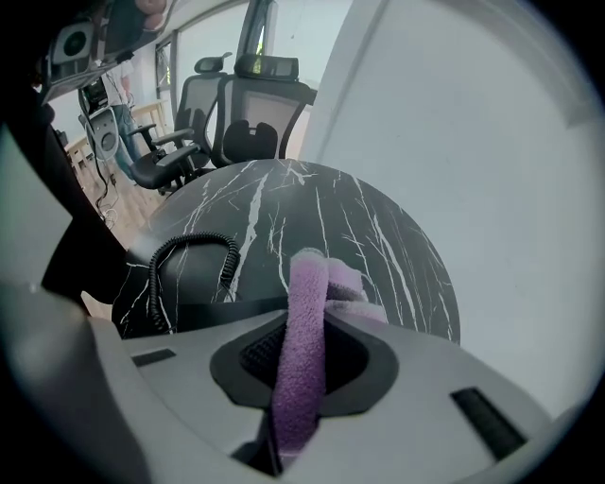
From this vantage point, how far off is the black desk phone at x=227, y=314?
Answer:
About 5.0 in.
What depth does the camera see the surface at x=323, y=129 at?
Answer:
About 22.9 in.
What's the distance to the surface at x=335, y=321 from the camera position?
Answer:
About 3.2 in.
